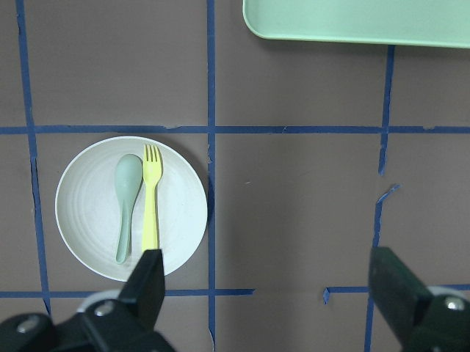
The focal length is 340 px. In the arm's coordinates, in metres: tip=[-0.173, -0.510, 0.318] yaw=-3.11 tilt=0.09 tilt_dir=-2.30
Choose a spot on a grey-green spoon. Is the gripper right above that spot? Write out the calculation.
Grey-green spoon: at (128, 175)
Where the gripper would land: (240, 170)
Error right in the image ≈ -0.148 m
Error up in the image ≈ -0.001 m
Image right, in the arm's axes = (cos(yaw), sin(yaw)) = (cos(-3.11), sin(-3.11)) = (-1.000, -0.032)
Image up, in the arm's axes = (-sin(yaw), cos(yaw)) = (0.032, -1.000)
Move = error right * image right + error up * image up = -0.148 * (-1.000, -0.032) + (-0.001) * (0.032, -1.000) = (0.148, 0.006) m
Target = tip + move = (-0.173, -0.510) + (0.148, 0.006) = (-0.025, -0.504) m
Length of the move = sqrt(0.148^2 + 0.006^2) = 0.148 m
Lined up (within 0.02 m)? 0.148 >= 0.02, so no
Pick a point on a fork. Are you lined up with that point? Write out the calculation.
Fork: at (152, 168)
Where the gripper would land: (240, 170)
Error right in the image ≈ -0.117 m
Error up in the image ≈ 0.008 m
Image right, in the arm's axes = (cos(yaw), sin(yaw)) = (cos(-3.11), sin(-3.11)) = (-1.000, -0.032)
Image up, in the arm's axes = (-sin(yaw), cos(yaw)) = (0.032, -1.000)
Move = error right * image right + error up * image up = -0.117 * (-1.000, -0.032) + 0.008 * (0.032, -1.000) = (0.117, -0.004) m
Target = tip + move = (-0.173, -0.510) + (0.117, -0.004) = (-0.056, -0.514) m
Length of the move = sqrt(0.117^2 + (-0.004)^2) = 0.117 m
Lined up (within 0.02 m)? 0.117 >= 0.02, so no
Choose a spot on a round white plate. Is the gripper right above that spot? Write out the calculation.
Round white plate: at (87, 207)
Where the gripper would land: (240, 170)
Error right in the image ≈ -0.210 m
Error up in the image ≈ -0.045 m
Image right, in the arm's axes = (cos(yaw), sin(yaw)) = (cos(-3.11), sin(-3.11)) = (-1.000, -0.032)
Image up, in the arm's axes = (-sin(yaw), cos(yaw)) = (0.032, -1.000)
Move = error right * image right + error up * image up = -0.210 * (-1.000, -0.032) + (-0.045) * (0.032, -1.000) = (0.209, 0.052) m
Target = tip + move = (-0.173, -0.510) + (0.209, 0.052) = (0.036, -0.458) m
Length of the move = sqrt(0.209^2 + 0.052^2) = 0.215 m
Lined up (within 0.02 m)? 0.215 >= 0.02, so no
